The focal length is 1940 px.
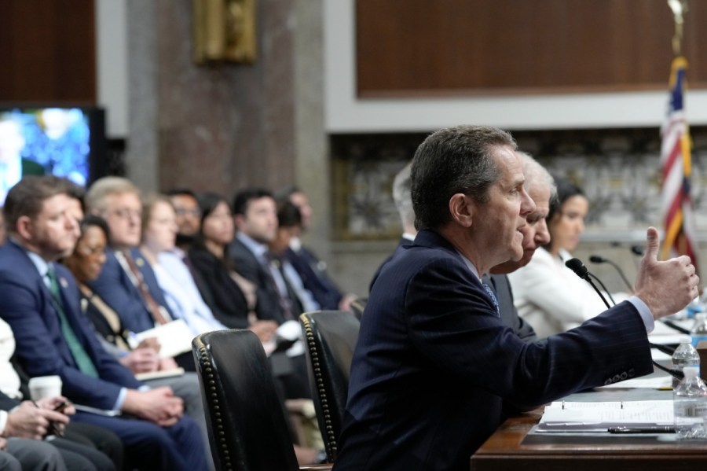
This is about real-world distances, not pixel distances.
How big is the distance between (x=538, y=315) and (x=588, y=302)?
217 millimetres

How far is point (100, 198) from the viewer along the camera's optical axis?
10269mm

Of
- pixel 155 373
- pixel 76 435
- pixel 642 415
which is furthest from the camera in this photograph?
pixel 155 373

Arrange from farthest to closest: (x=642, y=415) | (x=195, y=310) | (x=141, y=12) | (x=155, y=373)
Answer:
(x=141, y=12)
(x=195, y=310)
(x=155, y=373)
(x=642, y=415)

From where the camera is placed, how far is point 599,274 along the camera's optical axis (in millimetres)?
15451

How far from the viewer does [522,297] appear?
26.0ft

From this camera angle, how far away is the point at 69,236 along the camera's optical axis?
296 inches

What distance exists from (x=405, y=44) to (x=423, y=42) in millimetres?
156

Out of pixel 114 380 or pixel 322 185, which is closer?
pixel 114 380

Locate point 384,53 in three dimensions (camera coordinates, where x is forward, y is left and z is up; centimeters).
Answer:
(1645, -26, 154)

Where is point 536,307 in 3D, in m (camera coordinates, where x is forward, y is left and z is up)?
(7.99, -0.76, -0.30)

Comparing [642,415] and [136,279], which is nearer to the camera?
[642,415]

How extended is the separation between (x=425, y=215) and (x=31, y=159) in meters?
10.3

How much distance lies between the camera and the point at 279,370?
34.9ft

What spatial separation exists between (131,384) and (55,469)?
2035mm

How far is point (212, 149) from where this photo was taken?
16.0 m

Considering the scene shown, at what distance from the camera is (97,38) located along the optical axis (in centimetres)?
1645

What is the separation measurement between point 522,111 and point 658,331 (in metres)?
8.59

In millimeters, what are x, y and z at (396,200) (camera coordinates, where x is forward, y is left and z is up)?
(7473, -165, 133)

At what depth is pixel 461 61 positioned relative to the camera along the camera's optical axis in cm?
1636

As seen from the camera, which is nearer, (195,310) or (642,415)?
(642,415)

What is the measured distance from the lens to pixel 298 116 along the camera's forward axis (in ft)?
53.8

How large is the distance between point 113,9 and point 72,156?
2.50 m
